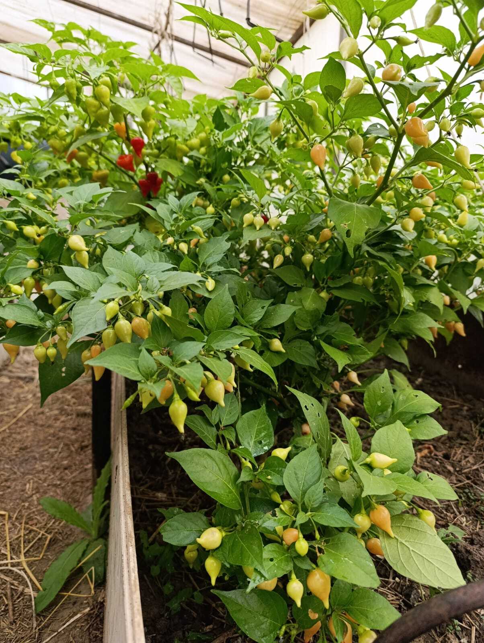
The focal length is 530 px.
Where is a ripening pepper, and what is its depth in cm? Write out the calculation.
Position in the image: (178, 412)
Edge pixels: (175, 390), (181, 433)
Span in pixels = √((181 - 175)² + (433 - 390)²) = 43 px
Real span ≈ 2.8 cm
Depth = focal length · real span / span in pixels = 530 · 2.8 / 43 = 34.5 cm
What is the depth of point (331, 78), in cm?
42.2
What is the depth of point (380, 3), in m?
0.410
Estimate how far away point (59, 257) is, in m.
0.501
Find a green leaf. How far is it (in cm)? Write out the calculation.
Position in the image: (420, 553)
Edge pixels: (391, 527), (458, 586)
Span in pixels = √((458 - 391)² + (586 - 527)²) = 89 px
Real span ≈ 6.4 cm
Depth = focal length · real span / span in pixels = 530 · 6.4 / 89 = 38.1 cm
